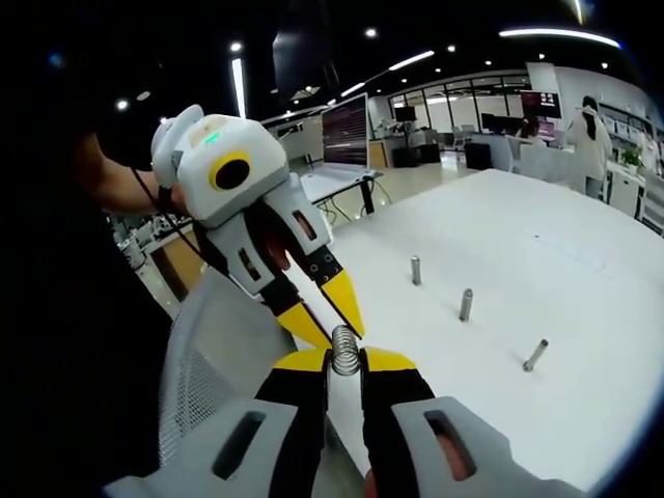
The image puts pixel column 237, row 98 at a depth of 3.67m.
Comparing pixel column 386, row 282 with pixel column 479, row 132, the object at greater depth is pixel column 479, row 132.
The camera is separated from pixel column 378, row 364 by 0.09m.
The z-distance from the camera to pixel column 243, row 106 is 4.11m.
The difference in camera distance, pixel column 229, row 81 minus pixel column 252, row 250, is 2.81m.
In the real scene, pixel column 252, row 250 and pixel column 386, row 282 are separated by 0.31m, point to point.
